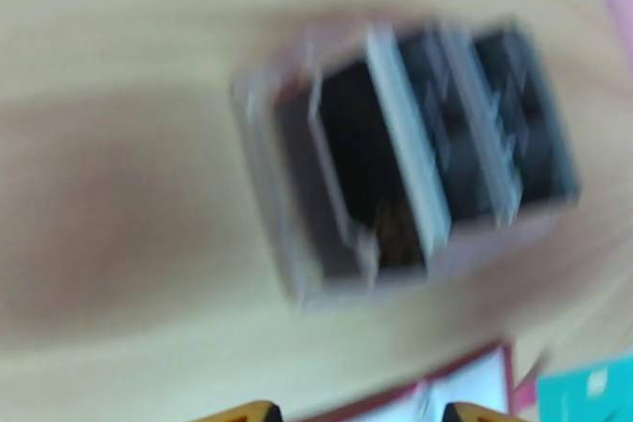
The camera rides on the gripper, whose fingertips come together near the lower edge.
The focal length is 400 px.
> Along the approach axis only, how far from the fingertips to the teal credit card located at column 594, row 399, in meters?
0.024 m.
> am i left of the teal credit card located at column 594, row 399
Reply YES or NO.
YES.
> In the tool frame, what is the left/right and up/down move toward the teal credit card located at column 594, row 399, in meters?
Right by 0.099 m and down by 0.042 m.
